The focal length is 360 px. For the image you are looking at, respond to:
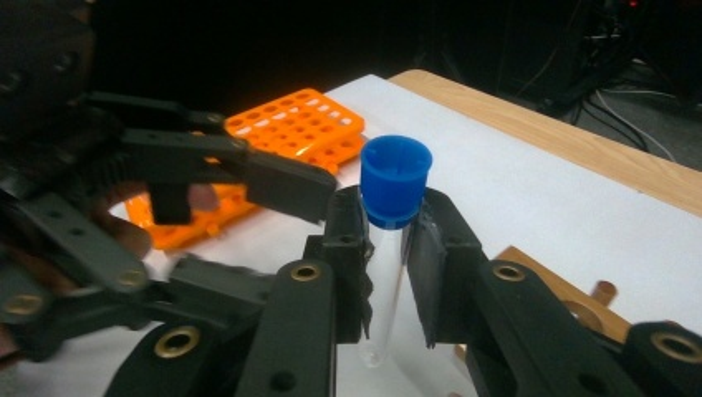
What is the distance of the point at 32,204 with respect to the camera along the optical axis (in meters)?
0.11

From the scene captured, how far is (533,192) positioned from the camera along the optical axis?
0.34 m

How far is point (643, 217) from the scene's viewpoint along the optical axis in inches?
12.00

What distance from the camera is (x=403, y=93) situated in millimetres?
526

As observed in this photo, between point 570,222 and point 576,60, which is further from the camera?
point 576,60

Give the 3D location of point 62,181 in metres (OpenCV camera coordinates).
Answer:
(-0.099, -0.006, 0.123)

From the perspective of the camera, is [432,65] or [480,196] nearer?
[480,196]

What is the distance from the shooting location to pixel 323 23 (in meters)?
1.20

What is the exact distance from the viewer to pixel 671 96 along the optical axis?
5.163 ft

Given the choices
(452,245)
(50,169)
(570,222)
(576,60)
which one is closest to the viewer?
(452,245)

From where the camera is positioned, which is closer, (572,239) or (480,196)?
(572,239)

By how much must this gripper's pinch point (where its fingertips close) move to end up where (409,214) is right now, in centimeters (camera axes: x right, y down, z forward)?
(0.4, -0.3, -3.5)

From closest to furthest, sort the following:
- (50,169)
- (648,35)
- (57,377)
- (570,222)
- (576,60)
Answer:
(50,169) < (57,377) < (570,222) < (576,60) < (648,35)

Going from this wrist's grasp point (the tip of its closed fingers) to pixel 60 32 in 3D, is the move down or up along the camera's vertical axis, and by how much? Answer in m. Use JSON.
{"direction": "up", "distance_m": 0.064}

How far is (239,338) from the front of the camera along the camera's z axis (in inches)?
2.42

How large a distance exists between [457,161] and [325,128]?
14.8cm

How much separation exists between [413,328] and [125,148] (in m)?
0.21

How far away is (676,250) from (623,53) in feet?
6.01

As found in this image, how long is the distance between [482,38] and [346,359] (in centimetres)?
150.9

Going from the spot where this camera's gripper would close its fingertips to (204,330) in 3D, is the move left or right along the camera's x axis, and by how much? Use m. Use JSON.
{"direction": "left", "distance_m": 0.032}

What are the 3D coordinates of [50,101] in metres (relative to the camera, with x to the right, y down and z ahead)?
(-0.110, -0.035, 0.132)

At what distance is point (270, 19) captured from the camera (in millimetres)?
1028

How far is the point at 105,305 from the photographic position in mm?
98

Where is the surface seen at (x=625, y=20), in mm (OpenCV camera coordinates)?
(1205, -779, 1567)

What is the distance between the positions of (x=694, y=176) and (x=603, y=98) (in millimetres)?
1574

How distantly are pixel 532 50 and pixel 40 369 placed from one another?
5.246 ft

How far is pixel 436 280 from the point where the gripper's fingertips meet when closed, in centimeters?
4.0
